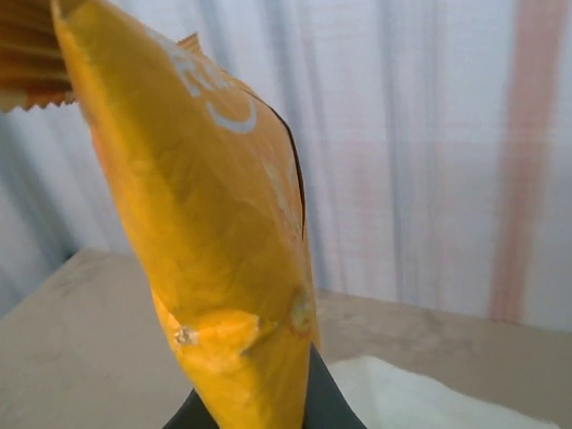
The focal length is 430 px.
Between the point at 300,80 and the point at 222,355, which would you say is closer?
the point at 222,355

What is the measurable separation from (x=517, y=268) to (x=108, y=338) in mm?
639

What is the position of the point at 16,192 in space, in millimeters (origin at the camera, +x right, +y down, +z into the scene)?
(-580, -48, 879)

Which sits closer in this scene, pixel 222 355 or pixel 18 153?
pixel 222 355

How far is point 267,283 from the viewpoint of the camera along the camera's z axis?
66mm

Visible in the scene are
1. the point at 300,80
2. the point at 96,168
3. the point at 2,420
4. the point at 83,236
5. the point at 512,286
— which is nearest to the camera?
the point at 300,80

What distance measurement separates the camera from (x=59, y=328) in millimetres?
763

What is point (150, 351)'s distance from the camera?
2.242 ft

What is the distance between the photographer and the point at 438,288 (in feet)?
2.073

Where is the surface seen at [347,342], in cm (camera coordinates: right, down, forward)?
(8.8, 18.7, 63.4)

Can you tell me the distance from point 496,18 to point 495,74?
0.177 ft

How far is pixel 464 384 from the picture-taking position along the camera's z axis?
554 mm

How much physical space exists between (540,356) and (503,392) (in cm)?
7.5

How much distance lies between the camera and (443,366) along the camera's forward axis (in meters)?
0.578

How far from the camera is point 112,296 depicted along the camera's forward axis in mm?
815

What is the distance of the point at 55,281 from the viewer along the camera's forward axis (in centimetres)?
88.5

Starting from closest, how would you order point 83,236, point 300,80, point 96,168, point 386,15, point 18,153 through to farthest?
point 386,15 < point 300,80 < point 96,168 < point 18,153 < point 83,236

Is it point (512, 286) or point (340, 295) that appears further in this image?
point (340, 295)

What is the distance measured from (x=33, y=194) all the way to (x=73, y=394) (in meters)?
0.484

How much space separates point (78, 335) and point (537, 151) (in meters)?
0.750

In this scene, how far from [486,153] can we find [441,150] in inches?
1.90

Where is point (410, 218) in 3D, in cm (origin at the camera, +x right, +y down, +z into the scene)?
(16.5, 0.5, 58.1)

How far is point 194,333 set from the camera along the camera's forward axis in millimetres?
64
